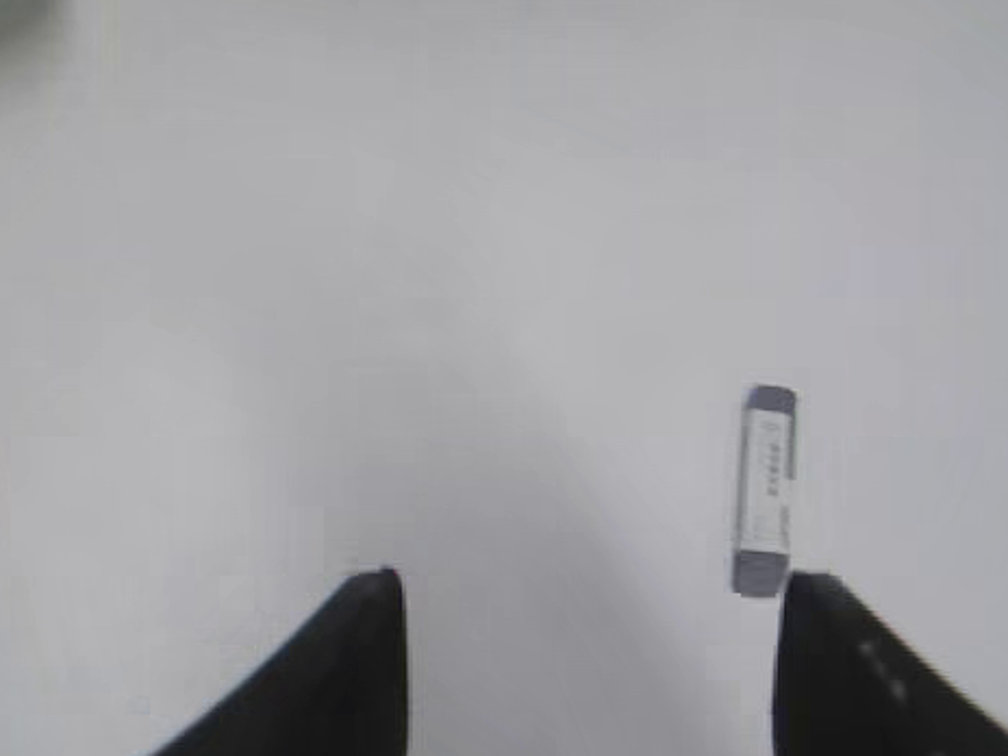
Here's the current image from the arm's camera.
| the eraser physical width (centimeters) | 1.7 |
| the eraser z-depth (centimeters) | 31.7 |
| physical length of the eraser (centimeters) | 6.4 |
